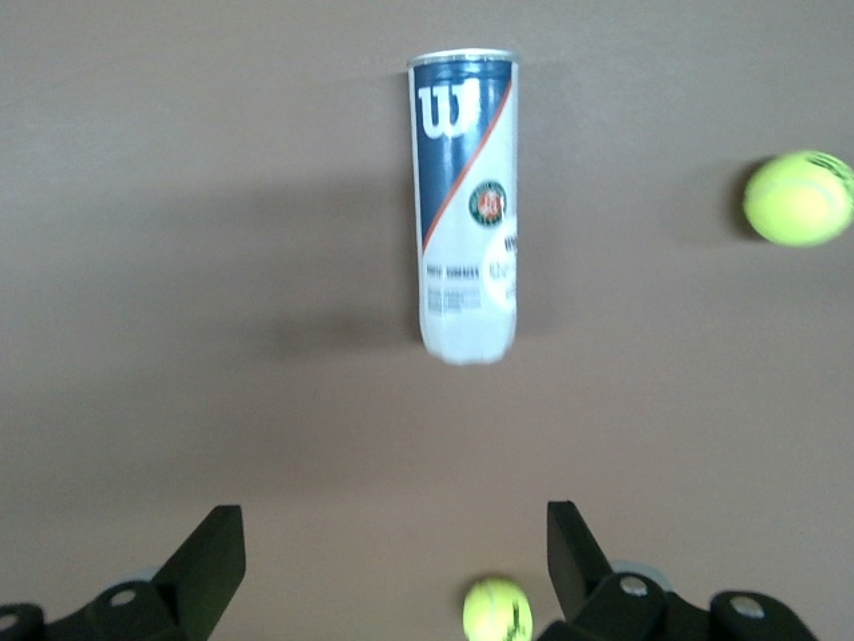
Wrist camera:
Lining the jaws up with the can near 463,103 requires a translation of 0.033 metres right and 0.177 metres up.
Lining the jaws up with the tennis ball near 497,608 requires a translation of 0.076 metres right and 0.245 metres down.
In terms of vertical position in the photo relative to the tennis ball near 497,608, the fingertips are further up.
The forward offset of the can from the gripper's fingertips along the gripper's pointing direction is 0.178 metres.
